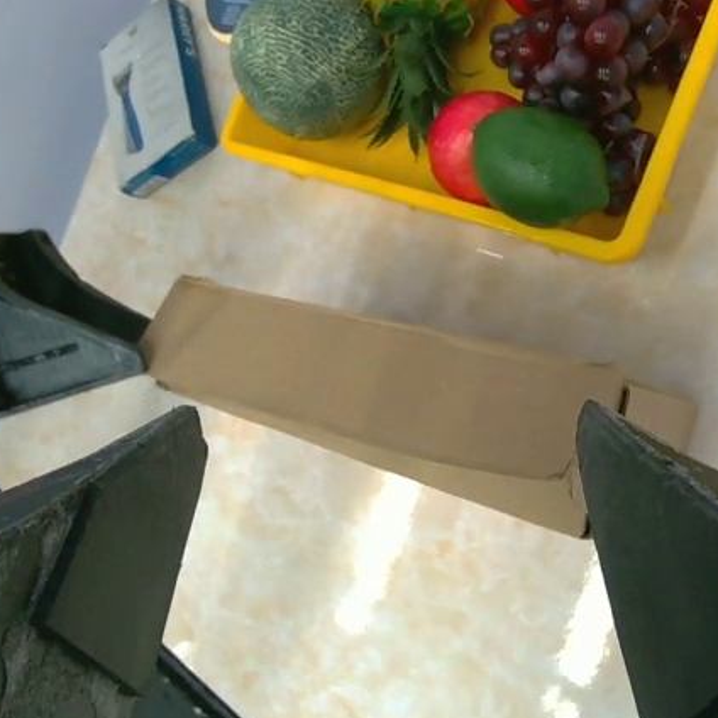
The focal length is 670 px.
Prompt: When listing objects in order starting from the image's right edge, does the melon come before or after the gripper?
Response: after

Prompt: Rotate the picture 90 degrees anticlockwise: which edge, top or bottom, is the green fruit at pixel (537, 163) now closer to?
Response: top

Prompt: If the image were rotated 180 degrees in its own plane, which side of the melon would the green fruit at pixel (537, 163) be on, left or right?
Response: left

